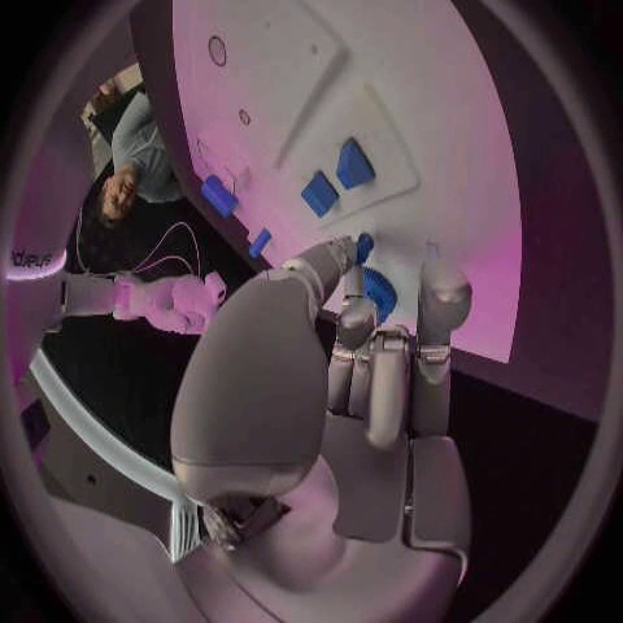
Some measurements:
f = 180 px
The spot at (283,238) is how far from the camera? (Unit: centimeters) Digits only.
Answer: 25
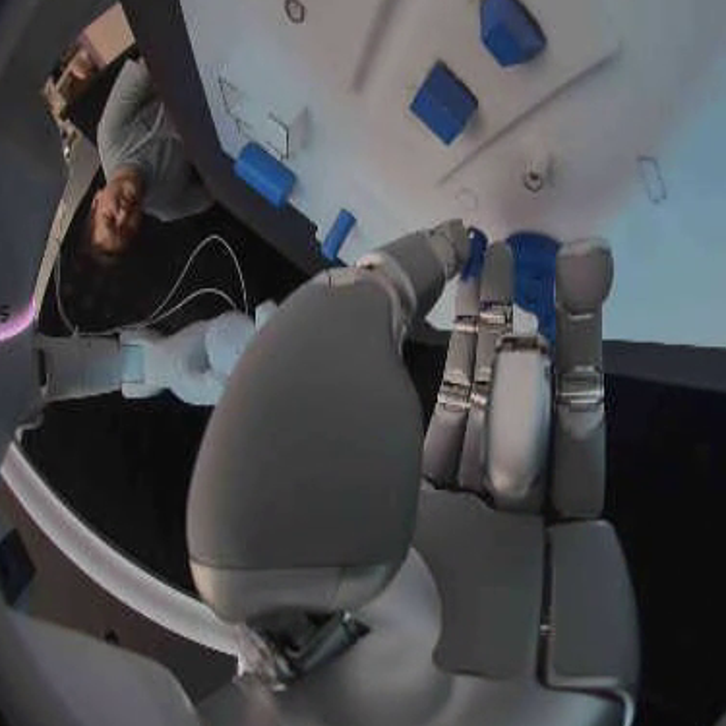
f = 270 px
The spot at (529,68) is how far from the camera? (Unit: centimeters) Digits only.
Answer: 5
